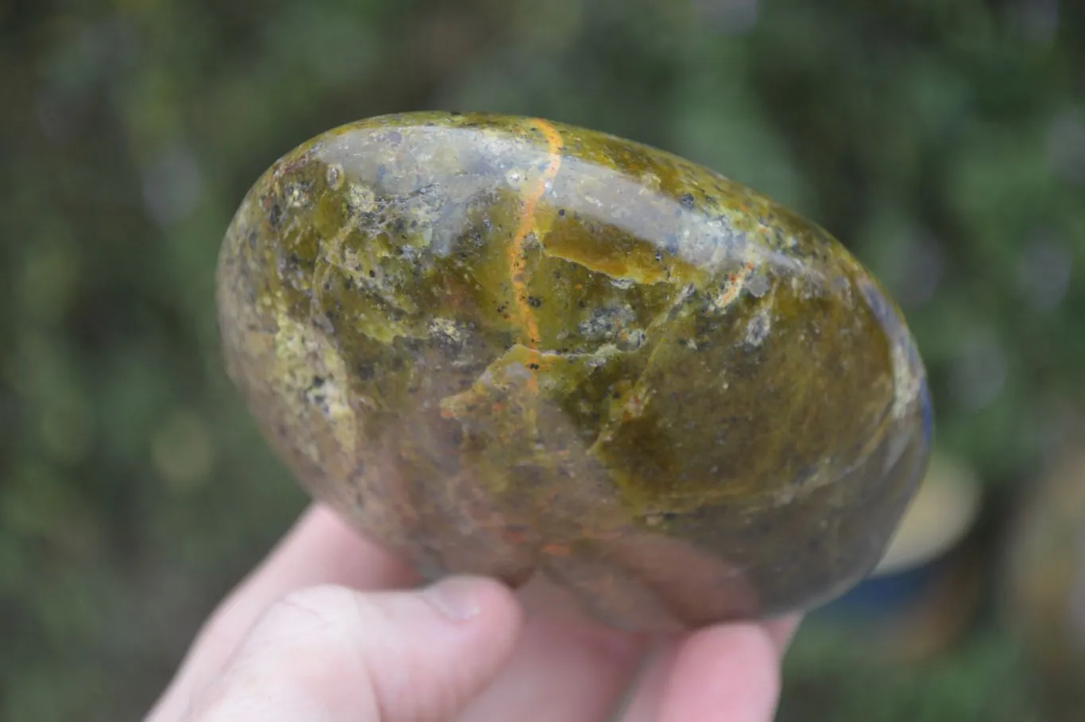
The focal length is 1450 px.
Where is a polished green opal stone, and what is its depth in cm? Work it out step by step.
Position in the image: (571, 368)
Edge pixels: (223, 249), (912, 482)
Size in pixels = sqrt((912 - 223)^2 + (482 - 249)^2) = 727 px
Physical size ≈ 10.0 cm
Depth = focal length * physical size / size in pixels = 1450 * 10.0 / 727 = 19.9 cm
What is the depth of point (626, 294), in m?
0.193
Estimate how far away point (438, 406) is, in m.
0.198
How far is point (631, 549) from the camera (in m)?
0.209
